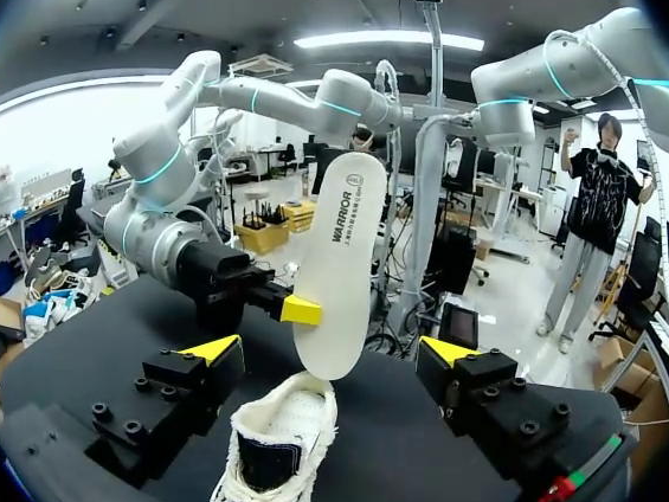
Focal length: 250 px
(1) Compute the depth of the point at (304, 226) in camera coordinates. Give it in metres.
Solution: 2.952m
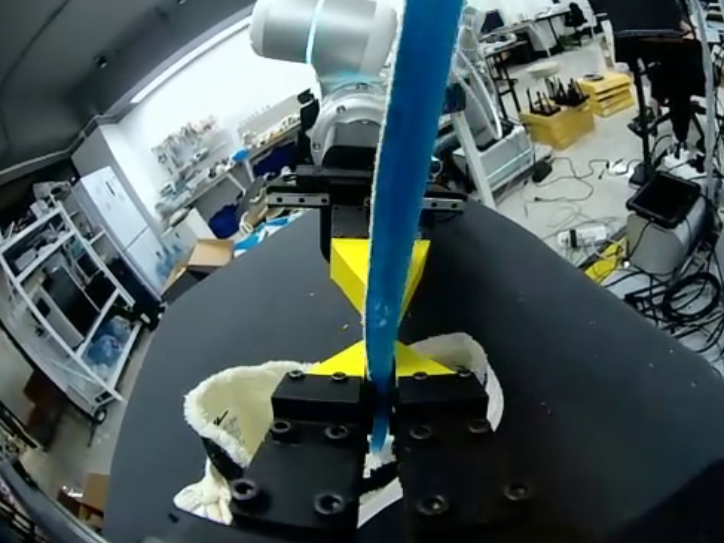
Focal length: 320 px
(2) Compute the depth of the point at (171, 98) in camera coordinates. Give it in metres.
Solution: 3.611m
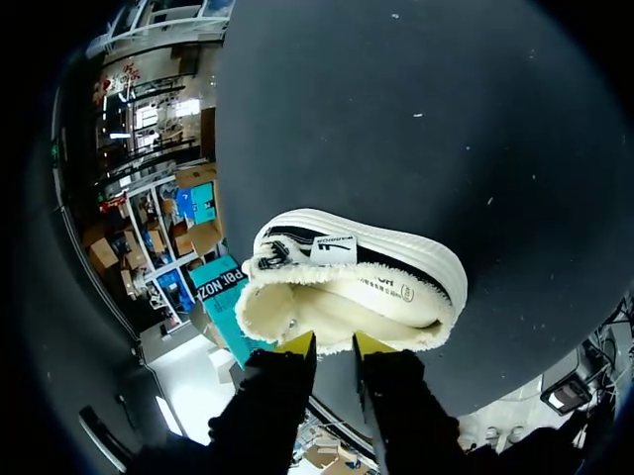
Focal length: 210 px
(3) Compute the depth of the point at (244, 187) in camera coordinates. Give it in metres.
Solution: 0.357m
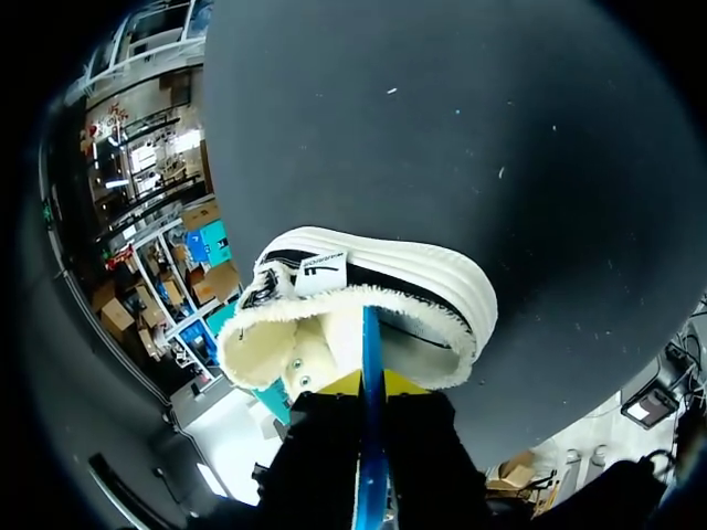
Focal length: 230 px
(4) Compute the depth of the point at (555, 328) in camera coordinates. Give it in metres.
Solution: 0.103m
